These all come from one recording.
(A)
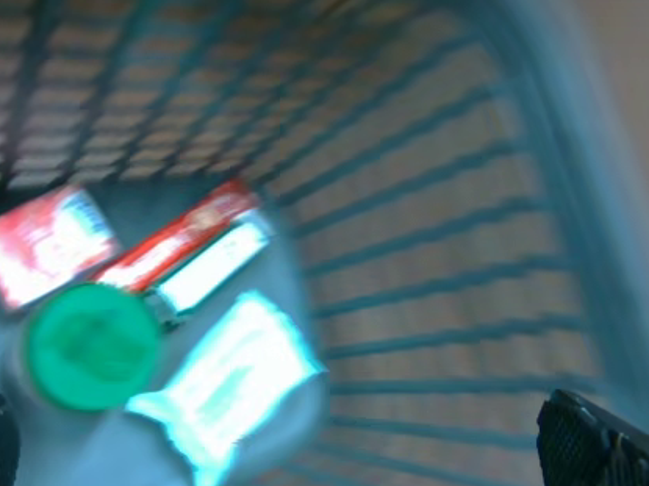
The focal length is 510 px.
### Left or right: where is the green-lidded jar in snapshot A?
left

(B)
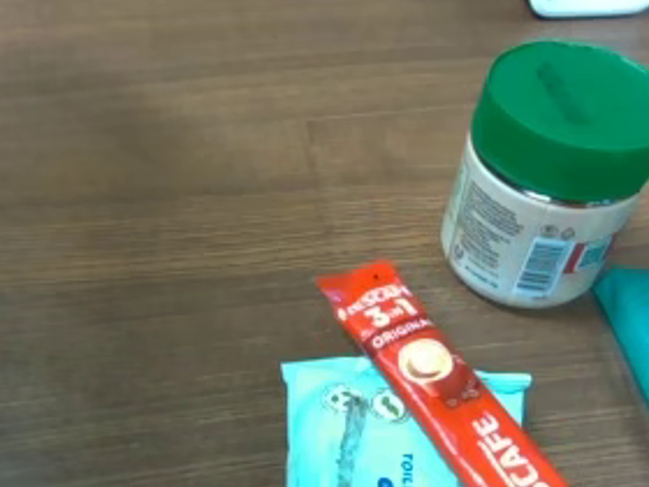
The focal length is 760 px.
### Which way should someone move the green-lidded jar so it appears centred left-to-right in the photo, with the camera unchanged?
left

